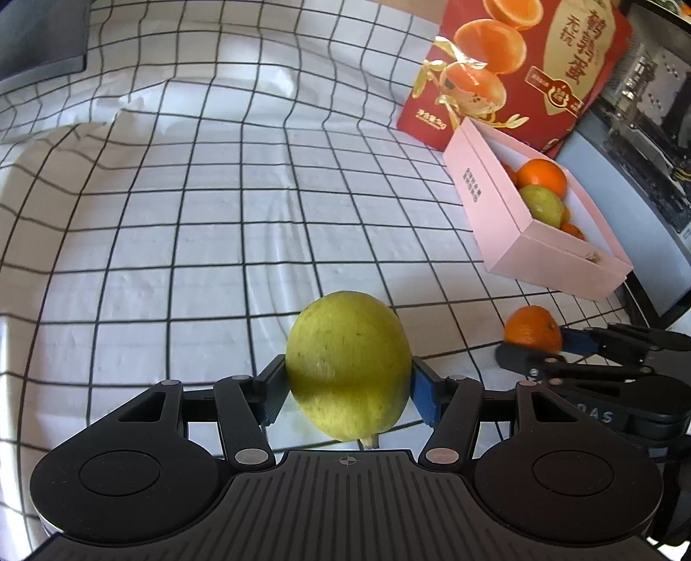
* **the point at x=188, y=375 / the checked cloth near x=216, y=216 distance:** 11.9 cm
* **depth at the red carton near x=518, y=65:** 28.0 cm
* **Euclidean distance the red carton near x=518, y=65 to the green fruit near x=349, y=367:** 39.4 cm
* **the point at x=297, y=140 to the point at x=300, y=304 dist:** 20.0 cm
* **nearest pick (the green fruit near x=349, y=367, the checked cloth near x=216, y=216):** the green fruit
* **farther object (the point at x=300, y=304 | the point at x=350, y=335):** the point at x=300, y=304
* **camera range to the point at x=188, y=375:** 14.9 cm
